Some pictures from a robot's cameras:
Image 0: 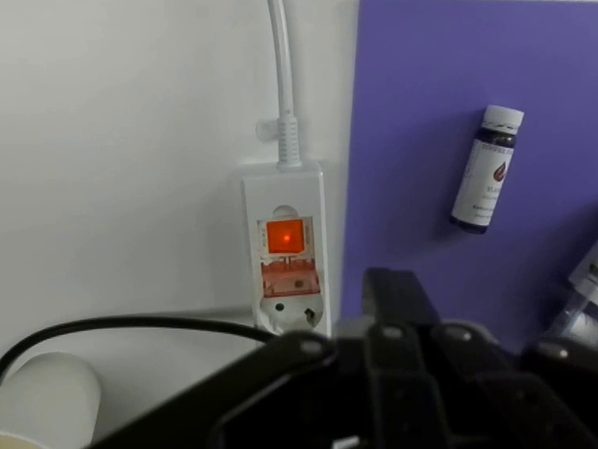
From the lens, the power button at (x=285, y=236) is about 349 millimetres away.
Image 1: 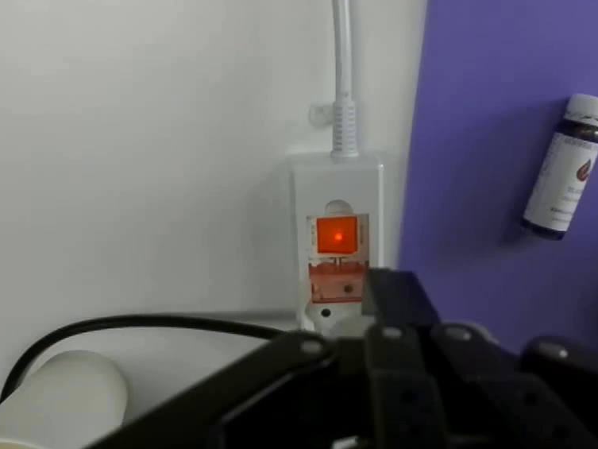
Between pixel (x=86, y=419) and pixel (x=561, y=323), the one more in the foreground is pixel (x=86, y=419).
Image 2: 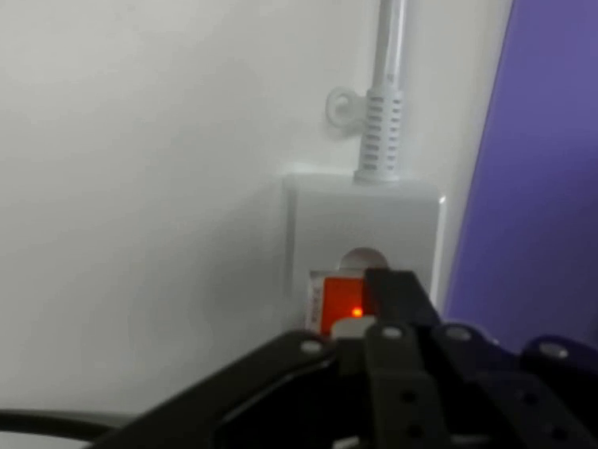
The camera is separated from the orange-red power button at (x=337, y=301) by 184 millimetres.
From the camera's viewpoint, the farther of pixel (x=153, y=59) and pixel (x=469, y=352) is pixel (x=153, y=59).
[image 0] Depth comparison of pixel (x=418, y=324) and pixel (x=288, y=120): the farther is pixel (x=288, y=120).
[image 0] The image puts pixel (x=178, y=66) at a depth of 351 millimetres.
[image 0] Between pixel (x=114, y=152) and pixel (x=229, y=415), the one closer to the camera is pixel (x=229, y=415).
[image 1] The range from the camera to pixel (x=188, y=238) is 350 millimetres.
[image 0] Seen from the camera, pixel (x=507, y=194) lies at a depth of 389 millimetres.
